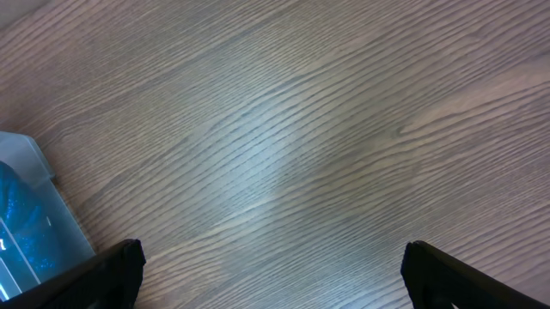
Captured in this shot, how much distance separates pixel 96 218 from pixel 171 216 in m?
0.11

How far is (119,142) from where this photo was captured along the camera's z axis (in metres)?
0.37

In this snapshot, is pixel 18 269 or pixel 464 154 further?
pixel 464 154

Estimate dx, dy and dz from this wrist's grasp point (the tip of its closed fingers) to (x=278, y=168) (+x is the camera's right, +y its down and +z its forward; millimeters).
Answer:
(7, -15, 266)

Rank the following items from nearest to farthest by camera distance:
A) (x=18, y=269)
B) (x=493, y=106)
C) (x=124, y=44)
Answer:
(x=18, y=269) → (x=493, y=106) → (x=124, y=44)

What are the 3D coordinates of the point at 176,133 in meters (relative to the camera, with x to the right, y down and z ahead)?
(-0.127, -0.026, 0.369)

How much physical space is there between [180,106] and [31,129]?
21.5 cm

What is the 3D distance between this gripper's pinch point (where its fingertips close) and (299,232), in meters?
0.28

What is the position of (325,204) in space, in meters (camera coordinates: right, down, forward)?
(0.068, 0.066, 0.358)

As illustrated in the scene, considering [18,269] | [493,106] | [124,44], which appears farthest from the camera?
[124,44]

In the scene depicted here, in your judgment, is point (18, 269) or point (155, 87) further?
point (155, 87)

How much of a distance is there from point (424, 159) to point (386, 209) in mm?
79

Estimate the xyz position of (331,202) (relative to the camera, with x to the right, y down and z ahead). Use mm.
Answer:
(75, 64, 357)

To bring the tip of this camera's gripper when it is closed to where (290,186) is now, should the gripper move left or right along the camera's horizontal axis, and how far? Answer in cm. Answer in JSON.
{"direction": "right", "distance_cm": 2.4}

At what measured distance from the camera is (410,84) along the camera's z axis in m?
0.35

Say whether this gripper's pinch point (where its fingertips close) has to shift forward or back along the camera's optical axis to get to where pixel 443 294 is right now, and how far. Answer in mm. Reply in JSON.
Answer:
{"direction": "back", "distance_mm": 21}

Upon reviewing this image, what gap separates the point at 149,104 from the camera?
371 mm

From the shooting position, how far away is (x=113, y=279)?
7.8 cm

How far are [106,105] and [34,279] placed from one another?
218 millimetres

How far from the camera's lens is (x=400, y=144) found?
35.0cm

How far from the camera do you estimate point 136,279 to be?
9.1cm

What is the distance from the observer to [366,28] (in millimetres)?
351

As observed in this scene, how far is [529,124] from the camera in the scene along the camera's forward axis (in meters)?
0.34

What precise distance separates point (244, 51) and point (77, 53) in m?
0.23

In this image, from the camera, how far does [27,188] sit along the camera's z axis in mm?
337

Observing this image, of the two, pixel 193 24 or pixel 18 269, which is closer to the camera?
pixel 18 269

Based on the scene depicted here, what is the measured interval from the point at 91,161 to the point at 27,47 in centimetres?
18.1
